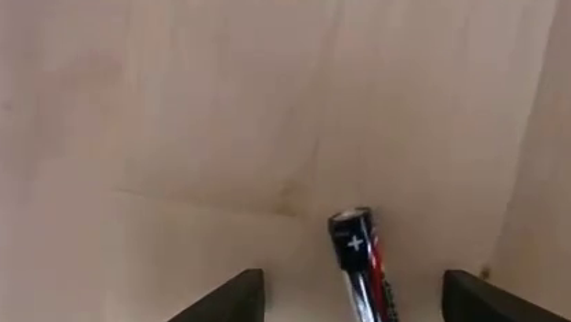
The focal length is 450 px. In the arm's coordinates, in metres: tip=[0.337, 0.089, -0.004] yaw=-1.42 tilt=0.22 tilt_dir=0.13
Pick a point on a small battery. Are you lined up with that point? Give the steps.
Small battery: pixel (351, 224)
Where the gripper would land: (363, 290)
Offset right in the image ≈ -0.004 m
Offset up in the image ≈ 0.017 m
Image right, in the arm's axes = (cos(yaw), sin(yaw)) = (cos(-1.42), sin(-1.42)) = (0.150, -0.989)
Image up, in the arm's axes = (-sin(yaw), cos(yaw)) = (0.989, 0.150)
Move = offset right * image right + offset up * image up = -0.004 * (0.150, -0.989) + 0.017 * (0.989, 0.150) = (0.016, 0.007) m
Goal = tip + move = (0.337, 0.089) + (0.016, 0.007) = (0.353, 0.096) m
Length of the move = sqrt(0.016^2 + 0.007^2) = 0.017 m
Lined up (within 0.02 m)? 0.017 < 0.02, so yes
